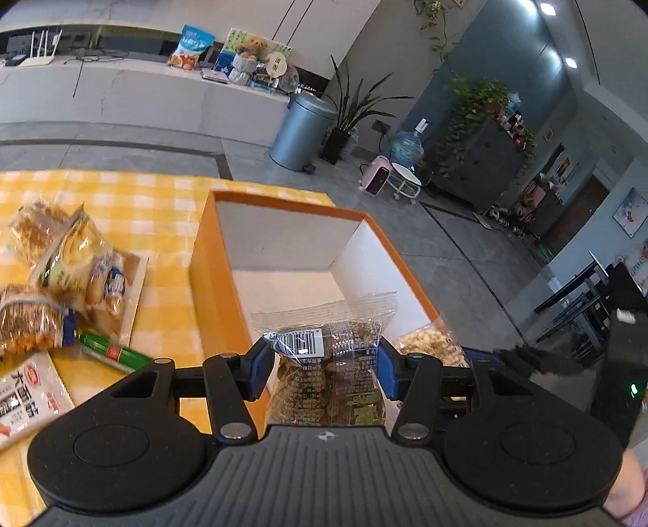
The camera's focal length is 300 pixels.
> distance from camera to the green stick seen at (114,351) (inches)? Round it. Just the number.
8
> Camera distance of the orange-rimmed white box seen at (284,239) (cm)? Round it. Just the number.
37
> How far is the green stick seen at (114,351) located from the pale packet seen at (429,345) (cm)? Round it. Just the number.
28
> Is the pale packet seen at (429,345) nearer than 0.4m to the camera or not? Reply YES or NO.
YES
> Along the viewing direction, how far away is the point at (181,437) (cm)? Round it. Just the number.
5
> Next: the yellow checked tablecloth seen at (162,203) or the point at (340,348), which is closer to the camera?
point at (340,348)
